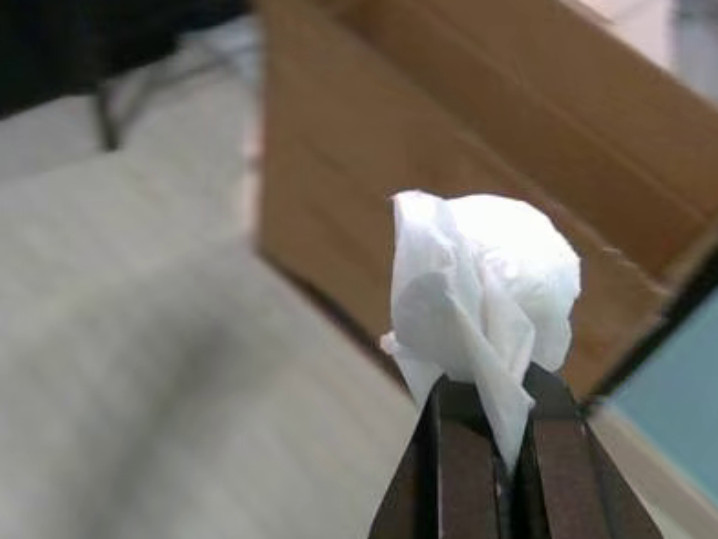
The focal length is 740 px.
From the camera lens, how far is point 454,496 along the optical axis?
0.233 ft

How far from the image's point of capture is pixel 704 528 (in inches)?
32.01

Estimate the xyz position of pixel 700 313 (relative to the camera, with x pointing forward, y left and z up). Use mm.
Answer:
(669, -318, -41)

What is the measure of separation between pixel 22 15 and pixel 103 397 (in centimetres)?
46.1

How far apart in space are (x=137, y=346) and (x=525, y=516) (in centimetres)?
85.7

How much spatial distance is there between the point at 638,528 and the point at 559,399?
0.057 feet

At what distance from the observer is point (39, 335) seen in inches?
34.47

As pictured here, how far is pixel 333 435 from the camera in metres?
0.86

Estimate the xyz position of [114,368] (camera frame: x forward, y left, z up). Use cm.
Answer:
(86.6, 27.1, -11.1)

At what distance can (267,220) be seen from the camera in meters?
0.87

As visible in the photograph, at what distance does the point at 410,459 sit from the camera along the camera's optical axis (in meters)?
0.08

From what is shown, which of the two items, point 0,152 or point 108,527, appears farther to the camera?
point 0,152

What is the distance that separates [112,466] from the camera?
81.2 centimetres

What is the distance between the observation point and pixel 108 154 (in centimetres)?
102.6

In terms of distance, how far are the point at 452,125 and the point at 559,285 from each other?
466 millimetres

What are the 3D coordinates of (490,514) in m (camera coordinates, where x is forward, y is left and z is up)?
(0.069, -0.012, -0.023)

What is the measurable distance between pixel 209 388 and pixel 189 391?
0.072 feet

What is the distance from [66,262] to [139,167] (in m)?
0.17

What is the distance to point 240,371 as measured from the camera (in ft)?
2.90
